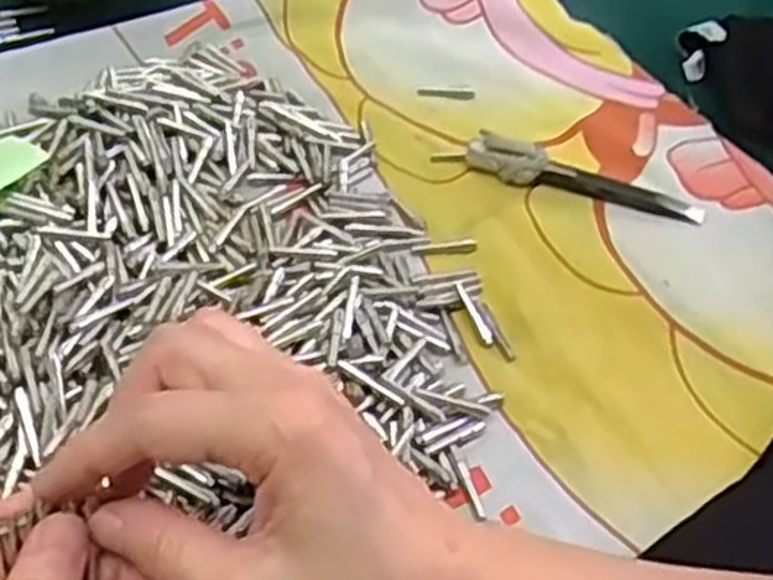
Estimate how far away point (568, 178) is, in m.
0.433
